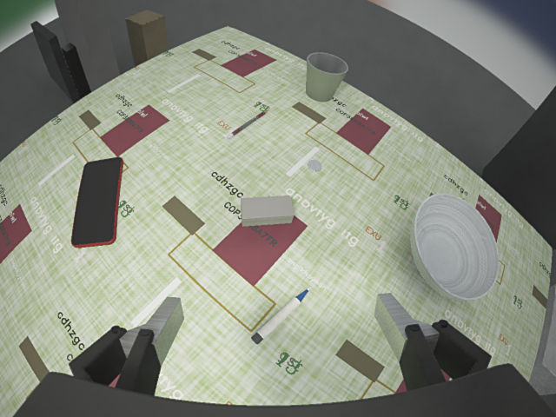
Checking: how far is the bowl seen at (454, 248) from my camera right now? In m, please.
approximately 0.412 m
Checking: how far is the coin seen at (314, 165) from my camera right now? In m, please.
approximately 0.459 m
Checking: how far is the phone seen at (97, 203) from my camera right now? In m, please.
approximately 0.366 m
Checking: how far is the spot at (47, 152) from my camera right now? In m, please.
approximately 0.408 m
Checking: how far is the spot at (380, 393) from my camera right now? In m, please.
approximately 0.293 m
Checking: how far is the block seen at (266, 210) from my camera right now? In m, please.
approximately 0.382 m
